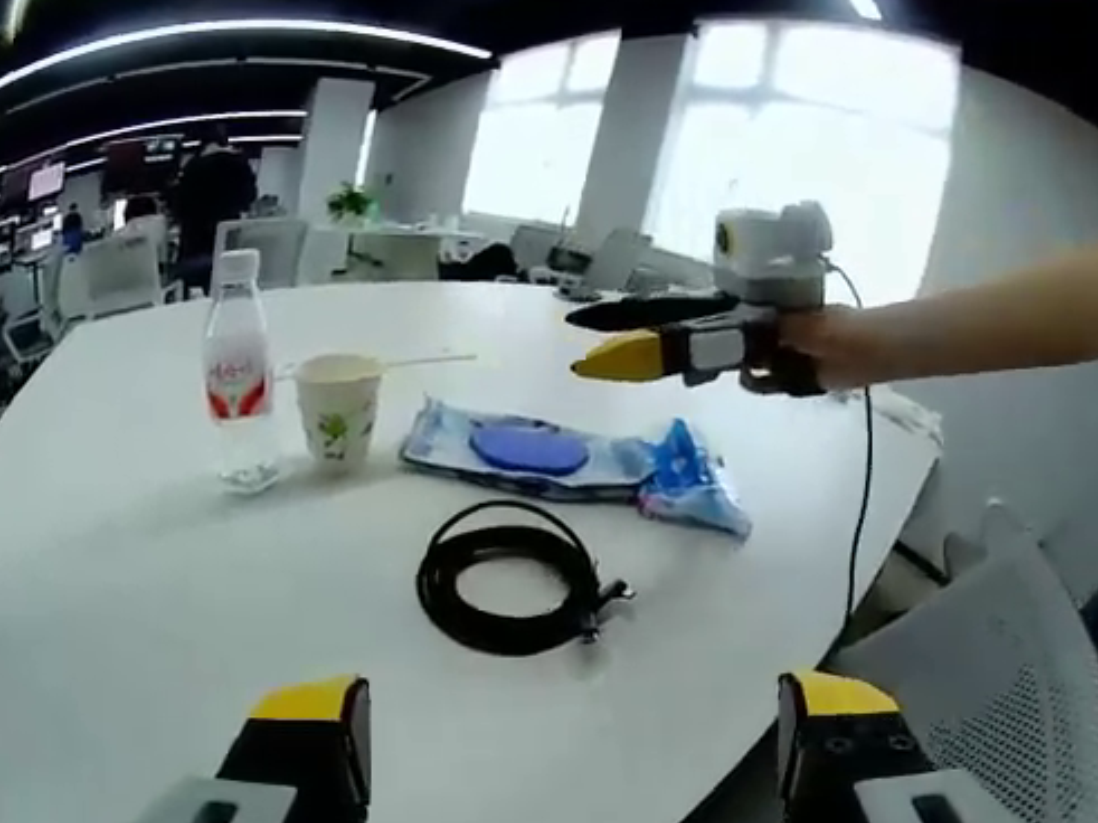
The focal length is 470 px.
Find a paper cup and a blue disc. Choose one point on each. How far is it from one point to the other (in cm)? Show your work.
Paper cup: at (338, 388), depth ≈ 31.3 cm
Blue disc: at (517, 446), depth ≈ 42.5 cm
Gap across the image ≈ 12.8 cm
Depth gap = 42.5 - 31.3 = 11.2 cm
Straight-line distance = √(gap across the image² + depth gap²) = √(12.8² + 11.2²) = 17.0 cm
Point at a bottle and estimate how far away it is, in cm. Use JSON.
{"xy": [238, 345], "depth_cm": 25.1}
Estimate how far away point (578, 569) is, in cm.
30.0
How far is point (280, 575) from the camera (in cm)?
25.1
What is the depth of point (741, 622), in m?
0.300
